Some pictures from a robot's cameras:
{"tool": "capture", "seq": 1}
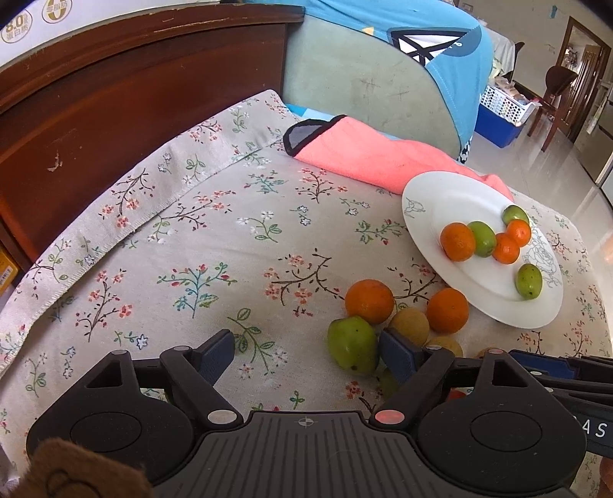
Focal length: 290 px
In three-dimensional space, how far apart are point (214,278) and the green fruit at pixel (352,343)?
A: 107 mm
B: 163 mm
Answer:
A
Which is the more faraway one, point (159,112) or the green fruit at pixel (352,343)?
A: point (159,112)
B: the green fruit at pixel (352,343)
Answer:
A
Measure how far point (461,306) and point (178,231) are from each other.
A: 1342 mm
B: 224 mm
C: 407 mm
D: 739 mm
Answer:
B
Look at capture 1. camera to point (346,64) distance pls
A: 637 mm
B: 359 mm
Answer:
B
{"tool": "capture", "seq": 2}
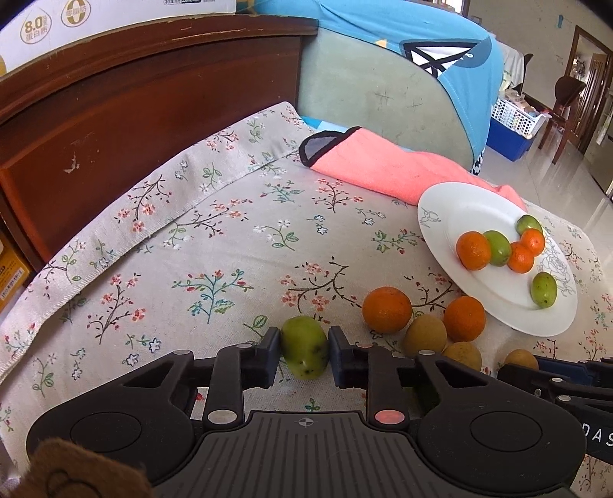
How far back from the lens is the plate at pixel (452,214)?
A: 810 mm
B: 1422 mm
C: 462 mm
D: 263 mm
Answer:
D
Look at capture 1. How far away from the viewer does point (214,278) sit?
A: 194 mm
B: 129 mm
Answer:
A
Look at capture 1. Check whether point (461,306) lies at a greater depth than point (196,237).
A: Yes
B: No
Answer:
B
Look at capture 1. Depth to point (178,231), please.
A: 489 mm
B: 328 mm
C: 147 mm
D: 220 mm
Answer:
D
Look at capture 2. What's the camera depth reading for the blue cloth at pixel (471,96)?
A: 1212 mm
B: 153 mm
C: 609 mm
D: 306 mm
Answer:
D
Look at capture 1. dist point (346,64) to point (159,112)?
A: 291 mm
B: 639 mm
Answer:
A
